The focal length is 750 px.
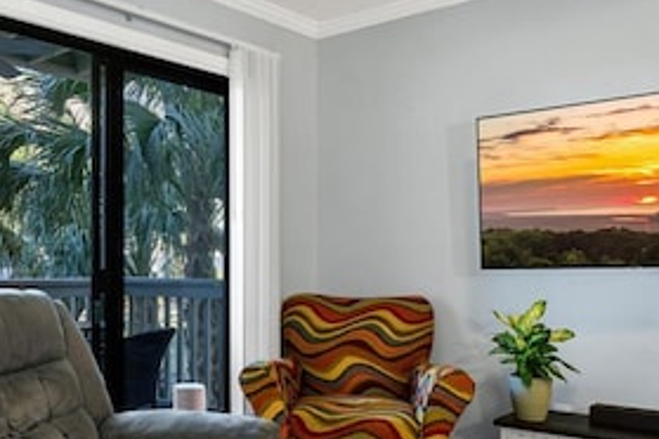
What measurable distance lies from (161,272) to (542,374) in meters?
1.74

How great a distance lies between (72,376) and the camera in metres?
2.20

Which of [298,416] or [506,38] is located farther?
[506,38]

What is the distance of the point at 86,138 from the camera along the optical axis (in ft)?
10.4

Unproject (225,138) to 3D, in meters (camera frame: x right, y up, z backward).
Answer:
(-0.55, 0.41, -3.90)

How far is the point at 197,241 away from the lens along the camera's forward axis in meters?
3.73

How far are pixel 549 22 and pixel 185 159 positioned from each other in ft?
5.84

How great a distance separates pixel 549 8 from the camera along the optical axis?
3.81 meters

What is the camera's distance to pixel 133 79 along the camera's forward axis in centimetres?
339

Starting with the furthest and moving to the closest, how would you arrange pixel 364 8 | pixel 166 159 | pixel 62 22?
pixel 364 8 → pixel 166 159 → pixel 62 22

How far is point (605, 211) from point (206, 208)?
180cm

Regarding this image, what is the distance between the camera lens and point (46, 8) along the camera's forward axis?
2.89m

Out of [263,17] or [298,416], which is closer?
[298,416]

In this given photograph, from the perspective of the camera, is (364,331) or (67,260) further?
(364,331)

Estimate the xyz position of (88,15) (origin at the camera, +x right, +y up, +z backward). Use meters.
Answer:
(-1.00, 0.84, -3.08)

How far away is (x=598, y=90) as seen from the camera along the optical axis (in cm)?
365

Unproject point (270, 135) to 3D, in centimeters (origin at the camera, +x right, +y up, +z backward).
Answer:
(-32, 42, -394)

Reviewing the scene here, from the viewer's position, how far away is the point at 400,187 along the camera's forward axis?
411 centimetres

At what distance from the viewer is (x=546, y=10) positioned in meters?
3.81

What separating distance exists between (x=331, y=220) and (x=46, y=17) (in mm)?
1963

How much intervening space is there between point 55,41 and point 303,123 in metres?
1.63

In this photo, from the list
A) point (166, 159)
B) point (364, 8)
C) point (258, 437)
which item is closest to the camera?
point (258, 437)

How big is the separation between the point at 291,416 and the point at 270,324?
753 mm
